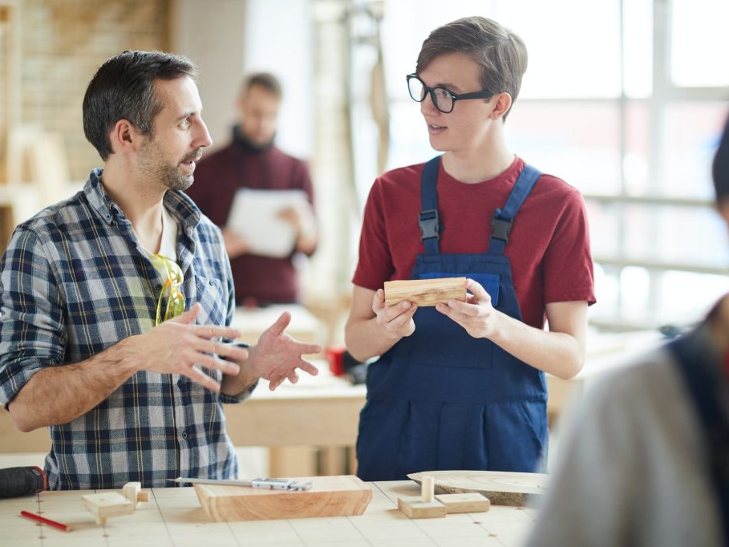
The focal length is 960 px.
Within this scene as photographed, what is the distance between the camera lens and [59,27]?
7.97 m

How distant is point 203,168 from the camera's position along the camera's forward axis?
536 centimetres

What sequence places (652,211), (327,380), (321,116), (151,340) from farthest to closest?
(321,116)
(652,211)
(327,380)
(151,340)

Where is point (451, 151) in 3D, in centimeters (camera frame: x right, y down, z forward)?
(23, -32, 252)

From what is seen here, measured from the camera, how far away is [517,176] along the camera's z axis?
99.5 inches

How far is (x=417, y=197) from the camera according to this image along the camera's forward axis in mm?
2543

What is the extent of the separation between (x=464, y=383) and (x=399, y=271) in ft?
1.12

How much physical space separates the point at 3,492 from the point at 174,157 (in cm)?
91

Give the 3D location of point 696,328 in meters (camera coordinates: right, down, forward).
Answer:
(0.39, 0.06, 1.13)

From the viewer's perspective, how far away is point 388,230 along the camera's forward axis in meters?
2.55

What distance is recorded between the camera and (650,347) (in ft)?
3.87

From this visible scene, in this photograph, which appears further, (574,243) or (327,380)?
(327,380)

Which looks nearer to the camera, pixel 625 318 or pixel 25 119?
pixel 625 318

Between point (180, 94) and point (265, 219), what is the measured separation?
2828 mm

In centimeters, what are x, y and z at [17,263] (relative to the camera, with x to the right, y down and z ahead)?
(-81, -2, 225)

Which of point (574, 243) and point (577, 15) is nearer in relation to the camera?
point (574, 243)

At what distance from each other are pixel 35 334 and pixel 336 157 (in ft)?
17.5

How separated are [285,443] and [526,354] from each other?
1361mm

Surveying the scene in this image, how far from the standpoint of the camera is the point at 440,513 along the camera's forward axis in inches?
80.6

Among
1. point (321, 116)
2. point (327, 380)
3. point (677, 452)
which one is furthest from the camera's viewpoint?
point (321, 116)

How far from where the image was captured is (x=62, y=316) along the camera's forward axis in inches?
90.2

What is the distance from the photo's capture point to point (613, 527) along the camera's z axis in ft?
3.58

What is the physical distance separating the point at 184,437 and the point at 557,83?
428 cm
